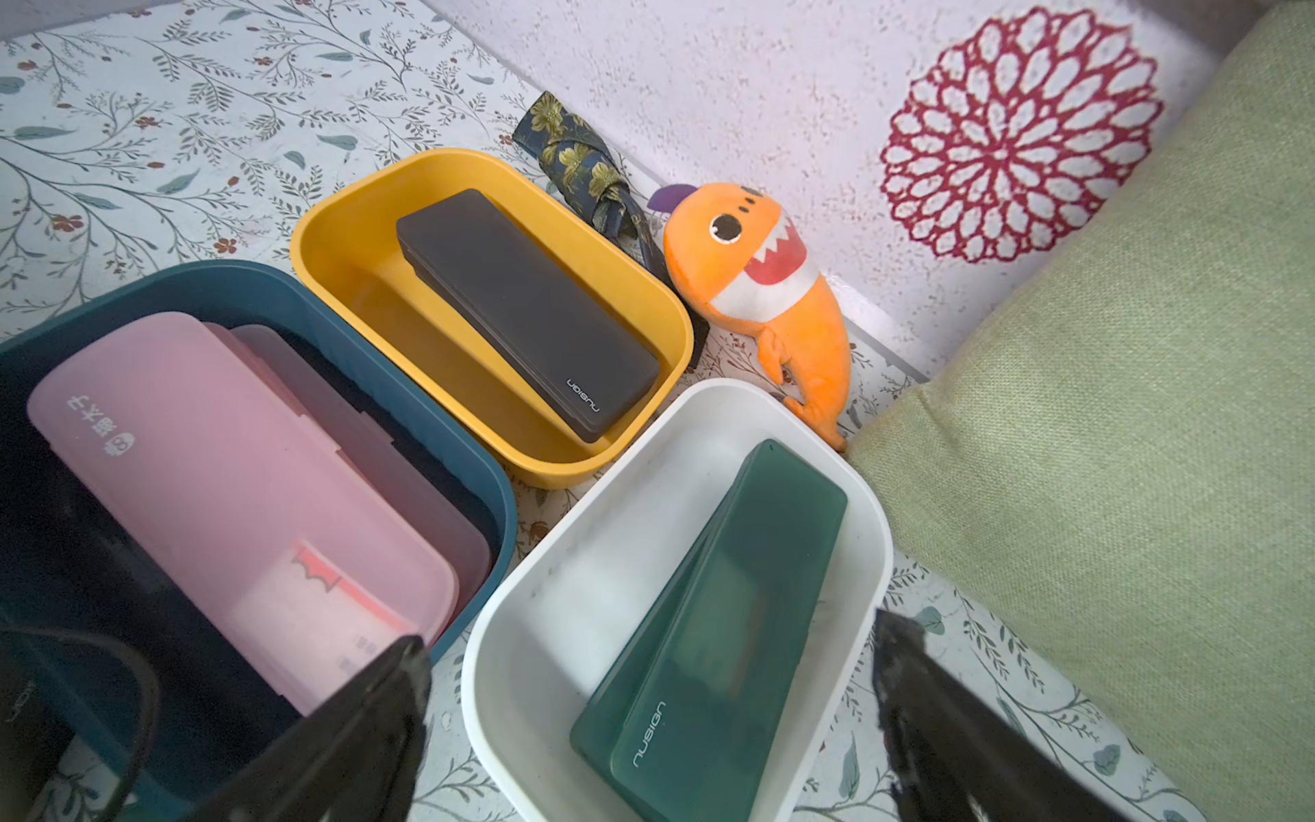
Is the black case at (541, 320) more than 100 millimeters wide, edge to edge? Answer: no
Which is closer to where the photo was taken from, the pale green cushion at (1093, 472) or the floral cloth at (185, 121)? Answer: the pale green cushion
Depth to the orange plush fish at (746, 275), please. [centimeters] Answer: 35.2 centimeters
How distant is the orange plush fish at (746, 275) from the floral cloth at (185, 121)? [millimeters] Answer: 475 millimeters
